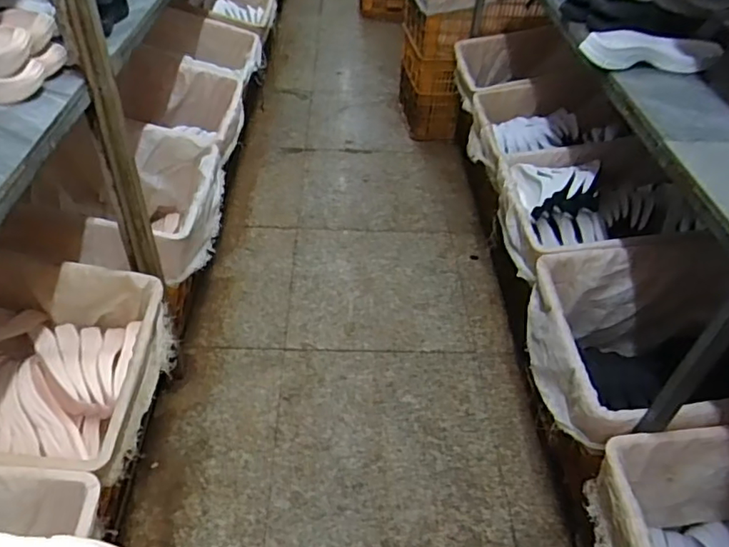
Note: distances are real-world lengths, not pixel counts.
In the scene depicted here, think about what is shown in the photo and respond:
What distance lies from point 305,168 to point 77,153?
1135 mm

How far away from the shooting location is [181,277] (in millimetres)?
1493

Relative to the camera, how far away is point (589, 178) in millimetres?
1551

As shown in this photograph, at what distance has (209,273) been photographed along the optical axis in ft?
6.568

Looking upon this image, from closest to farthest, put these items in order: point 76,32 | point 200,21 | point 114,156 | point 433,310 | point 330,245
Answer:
point 76,32 → point 114,156 → point 433,310 → point 330,245 → point 200,21

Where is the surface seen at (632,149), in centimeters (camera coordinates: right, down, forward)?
(81.3, -37.5, 172.7)

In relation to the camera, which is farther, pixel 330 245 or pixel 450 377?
pixel 330 245

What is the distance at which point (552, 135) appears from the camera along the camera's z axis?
201.4 cm

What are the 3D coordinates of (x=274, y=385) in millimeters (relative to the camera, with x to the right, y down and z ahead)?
(-270, 335, 1701)

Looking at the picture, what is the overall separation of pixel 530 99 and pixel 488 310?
2.782ft

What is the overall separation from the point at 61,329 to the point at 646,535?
1.241 metres

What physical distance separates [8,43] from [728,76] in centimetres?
159.9

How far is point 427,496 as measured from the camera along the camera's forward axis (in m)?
1.470

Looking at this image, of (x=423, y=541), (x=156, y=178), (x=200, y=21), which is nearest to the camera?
(x=423, y=541)

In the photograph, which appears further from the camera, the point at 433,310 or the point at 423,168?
the point at 423,168

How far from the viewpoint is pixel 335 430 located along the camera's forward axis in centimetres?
160.0

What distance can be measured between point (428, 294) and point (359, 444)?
667mm

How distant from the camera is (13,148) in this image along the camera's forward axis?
84.0cm

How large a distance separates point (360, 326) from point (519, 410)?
22.29 inches

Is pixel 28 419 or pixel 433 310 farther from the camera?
pixel 433 310

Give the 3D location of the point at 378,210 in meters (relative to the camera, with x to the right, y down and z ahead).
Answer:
(0.056, -0.264, 2.376)

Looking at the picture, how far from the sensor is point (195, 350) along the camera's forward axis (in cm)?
174.6

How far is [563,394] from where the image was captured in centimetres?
120.5
